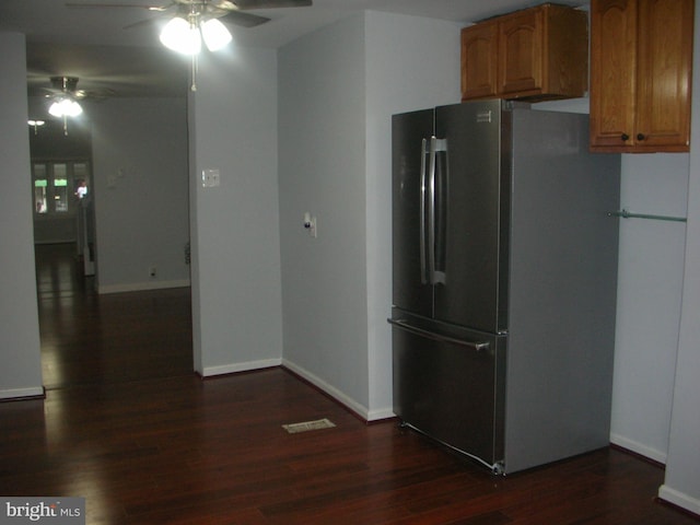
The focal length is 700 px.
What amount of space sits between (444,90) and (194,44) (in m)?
1.70

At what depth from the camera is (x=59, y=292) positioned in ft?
29.7

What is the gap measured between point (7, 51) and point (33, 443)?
96.1 inches

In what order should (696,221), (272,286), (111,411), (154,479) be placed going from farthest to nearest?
1. (272,286)
2. (111,411)
3. (154,479)
4. (696,221)

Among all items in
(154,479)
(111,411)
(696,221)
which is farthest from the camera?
(111,411)

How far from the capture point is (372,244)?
13.5ft

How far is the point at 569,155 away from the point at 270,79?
8.38 feet

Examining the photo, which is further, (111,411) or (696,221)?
(111,411)

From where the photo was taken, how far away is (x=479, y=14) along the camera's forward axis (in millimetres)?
4012

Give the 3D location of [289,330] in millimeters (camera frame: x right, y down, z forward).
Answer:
(-458, 515, 5289)

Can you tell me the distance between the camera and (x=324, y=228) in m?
4.61

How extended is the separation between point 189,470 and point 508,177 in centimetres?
213

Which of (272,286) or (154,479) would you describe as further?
(272,286)

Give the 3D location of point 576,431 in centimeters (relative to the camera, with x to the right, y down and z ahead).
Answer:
(117, 87, 362)

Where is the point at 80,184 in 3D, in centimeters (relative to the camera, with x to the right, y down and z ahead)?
(-577, -167, 1501)

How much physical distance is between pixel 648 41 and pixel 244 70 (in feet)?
9.61

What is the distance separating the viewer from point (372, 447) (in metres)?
3.82

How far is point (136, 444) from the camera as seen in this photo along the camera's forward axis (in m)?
3.88

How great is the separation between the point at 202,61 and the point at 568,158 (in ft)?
9.12

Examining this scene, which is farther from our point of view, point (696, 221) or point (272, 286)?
point (272, 286)

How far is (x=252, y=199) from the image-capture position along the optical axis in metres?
5.23

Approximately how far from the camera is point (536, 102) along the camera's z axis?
13.2 feet

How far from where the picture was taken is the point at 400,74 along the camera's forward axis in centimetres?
407
